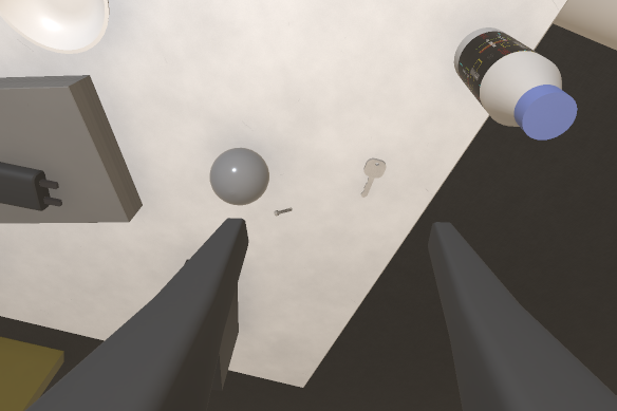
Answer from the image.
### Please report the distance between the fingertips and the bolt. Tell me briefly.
Distance from the fingertips to the bolt: 30.2 centimeters.

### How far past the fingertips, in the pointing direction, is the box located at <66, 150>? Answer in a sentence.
Projected onto the approach axis, the distance from the fingertips to the box located at <66, 150> comes to 20.6 centimeters.

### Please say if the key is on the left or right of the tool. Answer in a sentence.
Relative to my fingers, the key is on my right.

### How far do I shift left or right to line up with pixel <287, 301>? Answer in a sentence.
The lateral move that lines the hand up with pixel <287, 301> is 7.3 centimeters left.

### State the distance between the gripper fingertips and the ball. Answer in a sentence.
The ball lies roughly 23.3 centimeters from the fingertips.

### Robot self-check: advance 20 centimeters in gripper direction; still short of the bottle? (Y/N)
N.

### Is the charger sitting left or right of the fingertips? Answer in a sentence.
For alignment with the charger, the direction of travel is left.

